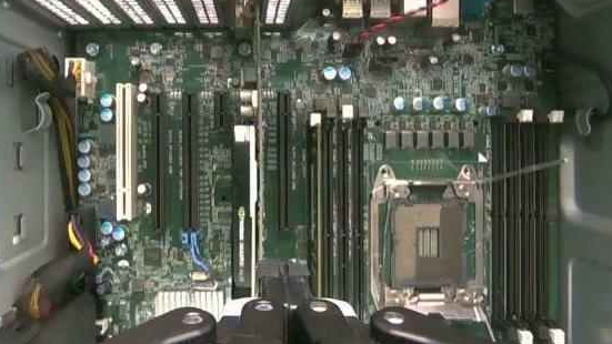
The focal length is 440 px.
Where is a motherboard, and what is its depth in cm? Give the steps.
Pixel: (379, 160)
Edge pixels: (80, 171), (552, 162)
Apparent size = sqrt((552 - 80)^2 + (171 - 162)^2) = 472 px
Physical size: about 31.2 cm
Distance from the camera = focal length * physical size / apparent size = 440 * 31.2 / 472 = 29.1 cm
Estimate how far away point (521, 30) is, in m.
0.294
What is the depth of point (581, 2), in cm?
23.2
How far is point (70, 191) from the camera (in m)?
0.277
